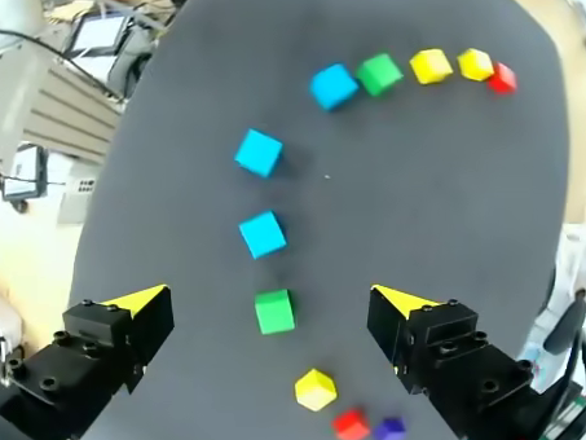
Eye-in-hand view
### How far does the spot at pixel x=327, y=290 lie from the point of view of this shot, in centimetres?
26.3 cm.

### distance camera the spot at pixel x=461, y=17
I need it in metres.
0.259 m.

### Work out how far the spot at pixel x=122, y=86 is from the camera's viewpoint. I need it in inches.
29.6 in.

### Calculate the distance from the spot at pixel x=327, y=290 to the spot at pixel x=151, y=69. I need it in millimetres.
297 mm.

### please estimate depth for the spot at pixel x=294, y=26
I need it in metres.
0.243 m.

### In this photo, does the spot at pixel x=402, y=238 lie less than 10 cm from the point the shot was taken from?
No.

